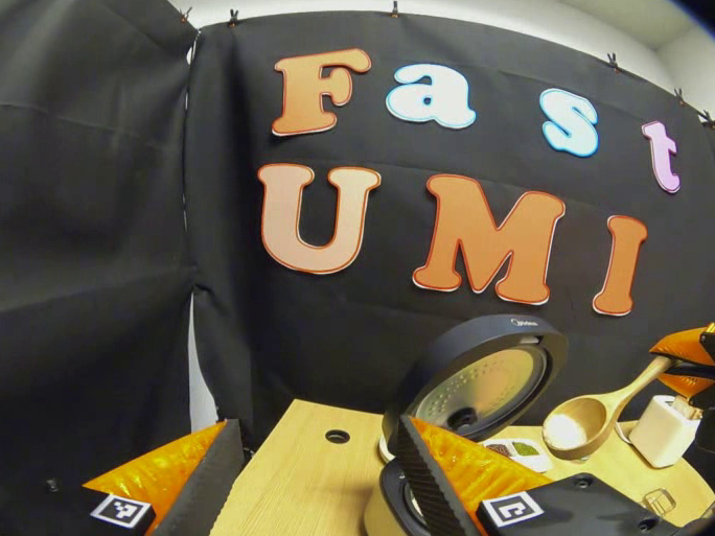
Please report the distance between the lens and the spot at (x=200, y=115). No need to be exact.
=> Roughly 33 in.
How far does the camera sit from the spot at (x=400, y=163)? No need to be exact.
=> Roughly 31 in.
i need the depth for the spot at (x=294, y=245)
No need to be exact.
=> Roughly 35 in.
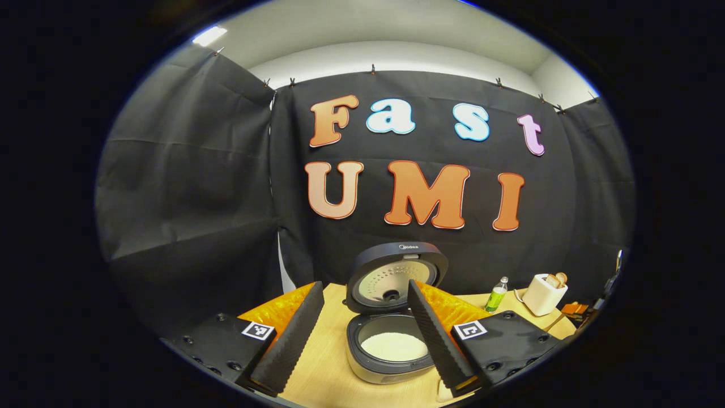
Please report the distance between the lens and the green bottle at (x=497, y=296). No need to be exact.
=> Roughly 18 in.
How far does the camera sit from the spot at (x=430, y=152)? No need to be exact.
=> Roughly 29 in.
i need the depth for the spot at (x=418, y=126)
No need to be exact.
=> Roughly 29 in.
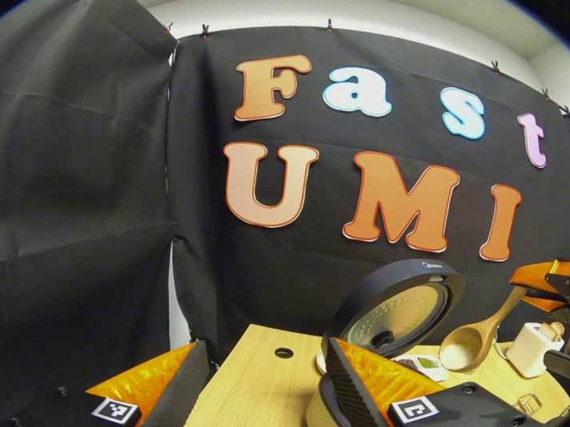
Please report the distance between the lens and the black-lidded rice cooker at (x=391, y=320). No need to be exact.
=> Roughly 14 in.
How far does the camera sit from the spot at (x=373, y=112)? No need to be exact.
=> Roughly 30 in.
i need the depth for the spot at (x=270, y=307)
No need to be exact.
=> Roughly 36 in.
